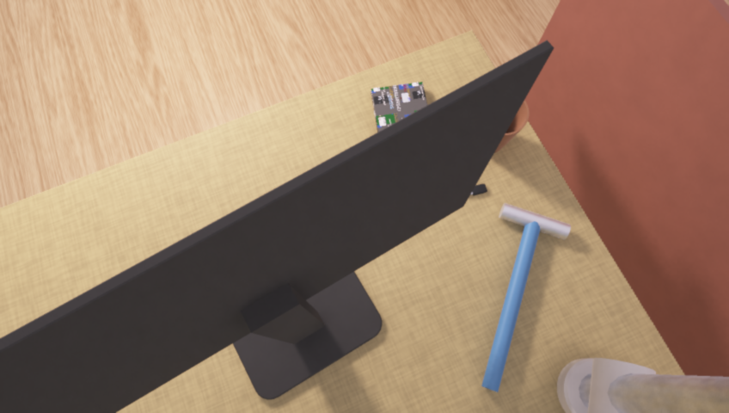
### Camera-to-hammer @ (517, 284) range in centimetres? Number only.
72.8

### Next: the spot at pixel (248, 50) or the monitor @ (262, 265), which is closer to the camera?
monitor @ (262, 265)

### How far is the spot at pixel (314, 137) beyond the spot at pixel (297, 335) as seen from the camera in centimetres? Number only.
18.8

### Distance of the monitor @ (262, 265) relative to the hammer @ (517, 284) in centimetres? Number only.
47.6

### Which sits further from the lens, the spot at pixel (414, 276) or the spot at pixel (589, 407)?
spot at pixel (414, 276)

